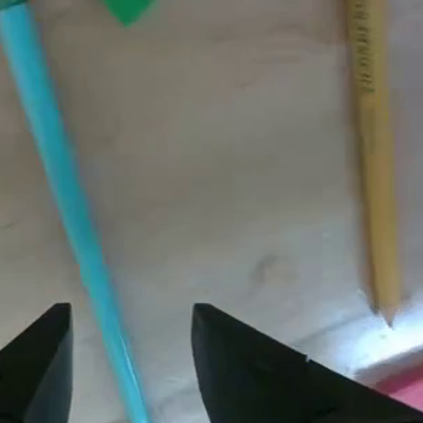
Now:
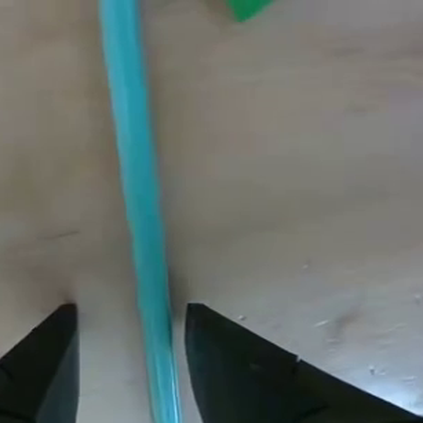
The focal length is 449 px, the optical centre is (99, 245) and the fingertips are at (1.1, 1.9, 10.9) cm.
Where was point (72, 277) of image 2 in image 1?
[19, 262]
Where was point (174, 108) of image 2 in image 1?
[83, 105]
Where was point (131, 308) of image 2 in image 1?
[77, 284]
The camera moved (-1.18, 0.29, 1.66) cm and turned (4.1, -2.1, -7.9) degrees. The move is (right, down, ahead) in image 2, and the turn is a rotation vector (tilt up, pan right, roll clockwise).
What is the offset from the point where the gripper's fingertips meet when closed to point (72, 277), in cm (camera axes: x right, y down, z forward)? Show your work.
Same point in image 1: (19, 262)
Lens distortion: small
Without the rotation = (19, 262) rotated by (-4.1, 2.1, 7.9) degrees = (32, 284)
Parallax in x = 32 - 72 = -40 px
Pixels from centre = 32 - 99 = -67 px
Depth = (focal length * move right - pixels from centre * move ahead) / parallax = (449 * (-1.18) - (-67) * 1.66) / (-40) = (-529.82 - (-111.22)) / (-40) = -418.6 / (-40) = 10.5 cm
Right of the camera = (x - centre x) * depth / focal length = (72 - 99) * 10.5 / 449 = -0.6 cm
Down from the camera = (y - centre y) * depth / focal length = (277 - 245) * 10.5 / 449 = 0.7 cm
From the fingertips = (right, down, depth) - fingertips = (-0.6, 0.7, 10.5) - (1.1, 1.9, 10.9) = (-1.7, -1.2, -0.4) cm
If I closed now, would that point be between the fingertips? maybe
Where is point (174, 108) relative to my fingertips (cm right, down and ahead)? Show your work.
Same point in image 1: (83, 105)
Lens distortion: small
Without the rotation = (83, 105) rotated by (-4.1, 2.1, 7.9) degrees = (116, 140)
Parallax in x = 116 - 174 = -58 px
Pixels from centre = 116 - 99 = 17 px
Depth = (focal length * move right - pixels from centre * move ahead) / parallax = (449 * (-1.18) - 17 * 1.66) / (-58) = (-529.82 - 28.22) / (-58) = -558.04 / (-58) = 9.6 cm
Right of the camera = (x - centre x) * depth / focal length = (174 - 99) * 9.6 / 449 = 1.6 cm
Down from the camera = (y - centre y) * depth / focal length = (108 - 245) * 9.6 / 449 = -2.9 cm
From the fingertips = (right, down, depth) - fingertips = (1.6, -2.9, 9.6) - (1.1, 1.9, 10.9) = (0.5, -4.8, -1.3) cm
If I closed now, would that point be between the fingertips? no
